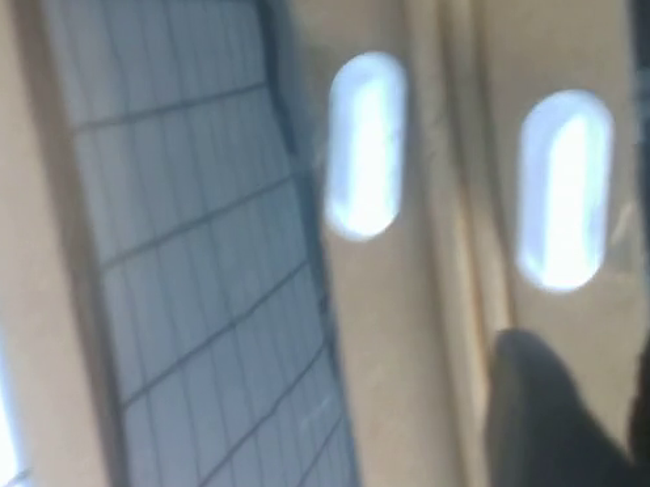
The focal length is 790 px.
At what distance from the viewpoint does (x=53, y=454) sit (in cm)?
22.1

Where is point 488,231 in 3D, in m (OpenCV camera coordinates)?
(0.036, -0.003, 0.178)

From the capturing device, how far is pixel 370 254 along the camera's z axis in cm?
18.7

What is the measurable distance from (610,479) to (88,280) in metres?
0.170

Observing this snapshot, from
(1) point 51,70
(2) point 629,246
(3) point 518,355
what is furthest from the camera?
(1) point 51,70

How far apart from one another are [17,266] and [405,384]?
0.111 m

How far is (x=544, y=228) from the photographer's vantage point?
171mm

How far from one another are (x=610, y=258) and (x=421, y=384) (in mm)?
50

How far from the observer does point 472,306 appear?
7.08 inches

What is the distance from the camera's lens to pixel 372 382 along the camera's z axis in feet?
0.621

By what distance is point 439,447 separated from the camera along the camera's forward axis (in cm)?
18.5

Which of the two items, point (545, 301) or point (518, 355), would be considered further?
point (545, 301)

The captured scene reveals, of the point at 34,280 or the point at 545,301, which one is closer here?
the point at 545,301

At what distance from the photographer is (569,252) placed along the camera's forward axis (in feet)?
0.561

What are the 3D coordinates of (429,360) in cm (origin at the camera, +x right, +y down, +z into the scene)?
(2.4, 2.7, 18.5)

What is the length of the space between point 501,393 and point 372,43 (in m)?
0.096

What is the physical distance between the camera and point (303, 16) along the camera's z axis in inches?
7.17

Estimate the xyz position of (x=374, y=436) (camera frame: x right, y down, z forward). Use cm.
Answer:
(1.2, 4.6, 18.9)

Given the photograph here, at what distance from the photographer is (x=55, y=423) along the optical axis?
0.722ft

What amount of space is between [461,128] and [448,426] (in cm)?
6.8

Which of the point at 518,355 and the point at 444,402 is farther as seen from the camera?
the point at 444,402

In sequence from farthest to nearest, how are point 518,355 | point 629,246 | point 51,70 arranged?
1. point 51,70
2. point 629,246
3. point 518,355

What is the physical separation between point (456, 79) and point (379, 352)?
6.6cm
